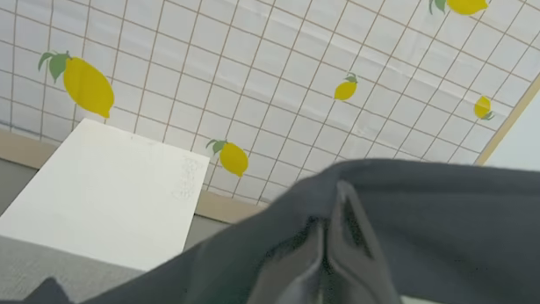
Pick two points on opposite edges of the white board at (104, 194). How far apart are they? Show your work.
True size ≈ 22.6 cm
Edge pixels: (36, 173), (191, 221)
Size in the image = √((191 − 36)² + (221 − 173)²) = 162 px
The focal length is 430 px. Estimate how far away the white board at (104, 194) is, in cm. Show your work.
Distance = focal length × true size / size in the image = 430 × 22.6 / 162 = 60.0 cm
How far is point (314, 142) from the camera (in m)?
0.759
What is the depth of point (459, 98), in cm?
72.1
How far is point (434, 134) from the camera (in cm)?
75.9
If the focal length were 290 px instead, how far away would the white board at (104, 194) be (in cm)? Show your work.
Distance = focal length × true size / size in the image = 290 × 22.6 / 162 = 40.5 cm
